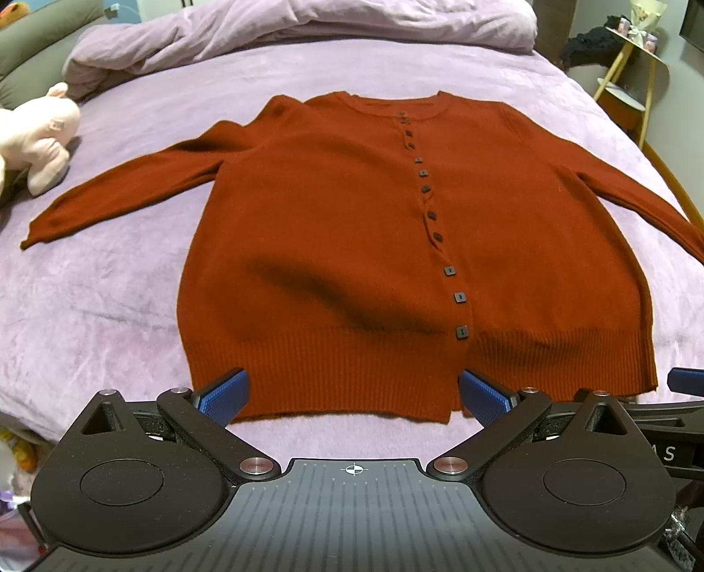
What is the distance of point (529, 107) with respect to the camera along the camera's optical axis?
495 millimetres

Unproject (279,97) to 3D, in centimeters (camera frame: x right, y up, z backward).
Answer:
(-11.6, 30.8, -44.8)

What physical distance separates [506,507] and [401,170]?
36.6 cm

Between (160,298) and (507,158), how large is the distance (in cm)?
45.5

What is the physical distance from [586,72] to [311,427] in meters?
2.649

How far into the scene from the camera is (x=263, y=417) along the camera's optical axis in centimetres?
23.9

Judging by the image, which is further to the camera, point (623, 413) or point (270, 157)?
point (270, 157)

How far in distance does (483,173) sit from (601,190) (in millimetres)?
185

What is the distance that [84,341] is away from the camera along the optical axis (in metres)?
0.262

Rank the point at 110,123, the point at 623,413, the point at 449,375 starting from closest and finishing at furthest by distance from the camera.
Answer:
the point at 623,413 → the point at 449,375 → the point at 110,123

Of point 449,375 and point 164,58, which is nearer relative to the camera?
point 449,375

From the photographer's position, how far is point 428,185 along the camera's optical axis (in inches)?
13.72

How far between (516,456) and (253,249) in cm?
26.7

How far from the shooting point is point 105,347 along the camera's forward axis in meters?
0.262

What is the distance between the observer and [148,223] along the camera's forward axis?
34.6 cm

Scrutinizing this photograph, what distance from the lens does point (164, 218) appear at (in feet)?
1.145

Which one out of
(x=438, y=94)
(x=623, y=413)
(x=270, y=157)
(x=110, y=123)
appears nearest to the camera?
(x=623, y=413)

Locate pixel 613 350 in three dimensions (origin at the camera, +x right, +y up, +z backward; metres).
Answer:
(0.247, -0.056, -0.236)

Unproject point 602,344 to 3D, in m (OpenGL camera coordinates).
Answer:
(0.232, -0.049, -0.239)

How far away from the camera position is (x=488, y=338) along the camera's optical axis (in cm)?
24.3

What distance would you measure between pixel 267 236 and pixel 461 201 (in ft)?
0.674

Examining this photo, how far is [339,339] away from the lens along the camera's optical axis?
255 millimetres

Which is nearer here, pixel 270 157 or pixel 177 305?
pixel 177 305
